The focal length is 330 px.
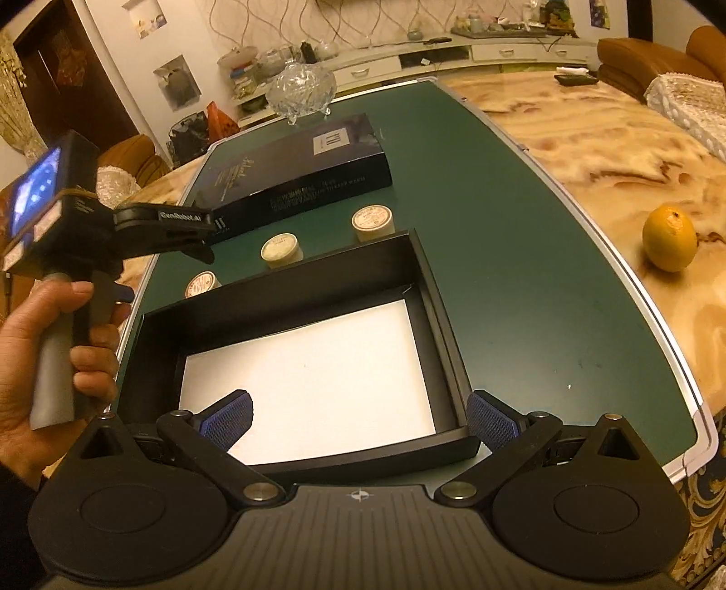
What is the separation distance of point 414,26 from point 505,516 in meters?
2.414

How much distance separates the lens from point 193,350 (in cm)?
31.2

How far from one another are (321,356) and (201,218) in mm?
143

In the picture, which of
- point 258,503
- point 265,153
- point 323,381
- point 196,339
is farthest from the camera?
point 265,153

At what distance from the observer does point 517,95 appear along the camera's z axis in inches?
21.40

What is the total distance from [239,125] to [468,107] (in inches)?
67.12

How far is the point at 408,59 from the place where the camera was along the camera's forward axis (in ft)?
5.021

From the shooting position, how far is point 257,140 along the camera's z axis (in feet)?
2.109

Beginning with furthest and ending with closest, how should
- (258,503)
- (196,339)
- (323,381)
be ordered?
(196,339) → (323,381) → (258,503)

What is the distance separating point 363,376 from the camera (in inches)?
9.93

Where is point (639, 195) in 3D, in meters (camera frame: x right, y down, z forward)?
(0.358, -0.150, 0.304)

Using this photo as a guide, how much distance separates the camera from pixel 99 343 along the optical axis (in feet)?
0.512

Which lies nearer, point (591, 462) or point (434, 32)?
point (591, 462)

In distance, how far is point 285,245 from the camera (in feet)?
1.111

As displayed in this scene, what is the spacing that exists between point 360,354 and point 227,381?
122 millimetres

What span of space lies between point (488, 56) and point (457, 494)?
222.7 cm

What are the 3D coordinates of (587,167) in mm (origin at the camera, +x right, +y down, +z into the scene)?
(313, -200, 357)

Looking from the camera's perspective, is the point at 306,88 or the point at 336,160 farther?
the point at 306,88

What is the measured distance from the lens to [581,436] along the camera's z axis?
0.073 m

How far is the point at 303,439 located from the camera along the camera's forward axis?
0.763ft

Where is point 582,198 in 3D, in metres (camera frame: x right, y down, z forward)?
(0.264, -0.136, 0.323)

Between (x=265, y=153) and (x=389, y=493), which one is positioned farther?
(x=265, y=153)

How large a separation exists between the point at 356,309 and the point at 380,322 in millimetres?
25
